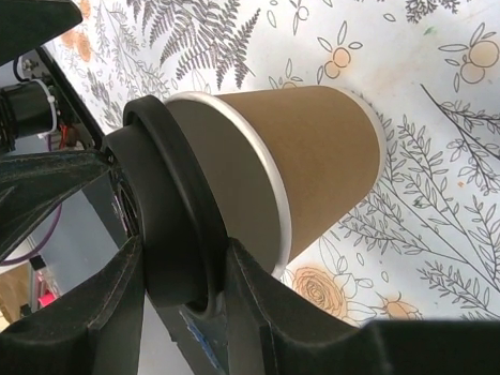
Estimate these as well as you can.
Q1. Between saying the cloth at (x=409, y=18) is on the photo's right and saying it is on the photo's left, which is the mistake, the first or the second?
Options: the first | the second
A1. the second

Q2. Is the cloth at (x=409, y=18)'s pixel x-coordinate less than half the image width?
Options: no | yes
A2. no

